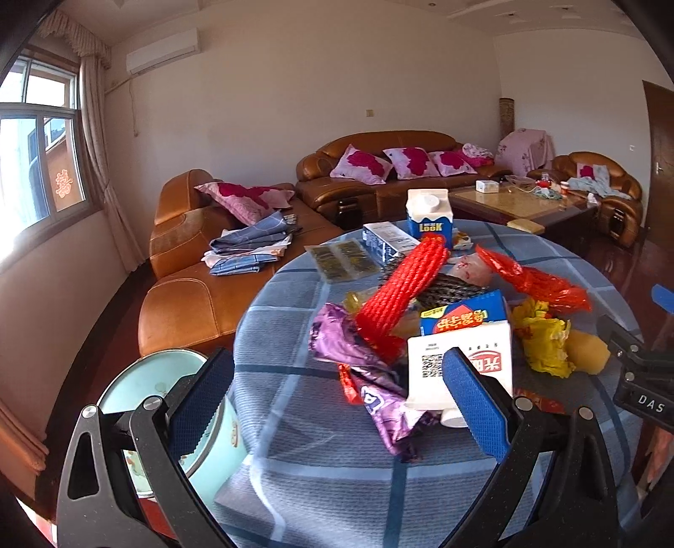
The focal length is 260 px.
Q1. Would the spot at pixel (547, 223) be farther from the viewpoint than the spot at pixel (341, 240)?
A1. yes

Q2. Which is more close to camera, the spot at pixel (145, 338) or the spot at pixel (474, 412)?
A2. spot at pixel (474, 412)

Q3. Compared with the spot at pixel (349, 99), is the spot at pixel (240, 252) closer to the camera?
A3. yes

Q4. I want to know how far the spot at pixel (240, 252) is from the spot at pixel (306, 497). [m] Just the number.
A4. 0.987

Q5. Depth estimate for the spot at pixel (306, 497), please. [m] Just the number.
A5. 0.134

